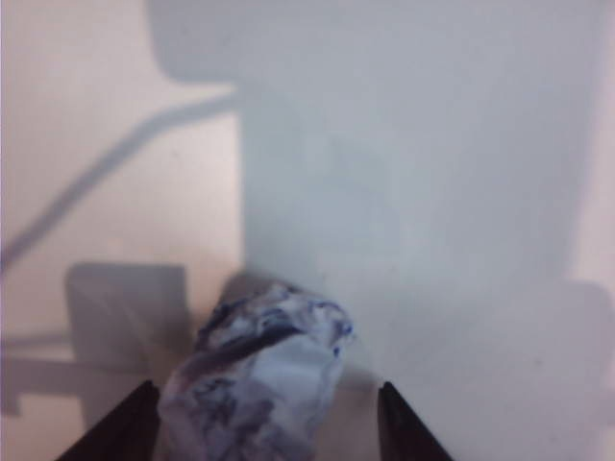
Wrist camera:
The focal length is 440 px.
Along the camera's viewing axis, the paper ball at pixel x=259, y=376 is 3 inches out.
The segment joining the paper ball at pixel x=259, y=376 and the point at x=424, y=353 has a length of 2 inches.
Seen from the camera, the point at x=431, y=221 lies at a depth of 4 inches.
Seen from the camera, the point at x=301, y=26 lies at a depth of 3 inches.
The point at x=560, y=402 lies at roughly 4 inches from the camera.
Out of the point at x=264, y=99 and the point at x=36, y=350, the one further from the camera is the point at x=36, y=350.
From where the picture was taken, the point at x=424, y=353 is about 4 inches away.
The estimated distance from the point at x=315, y=184 to the point at x=560, y=402 is 3 inches.
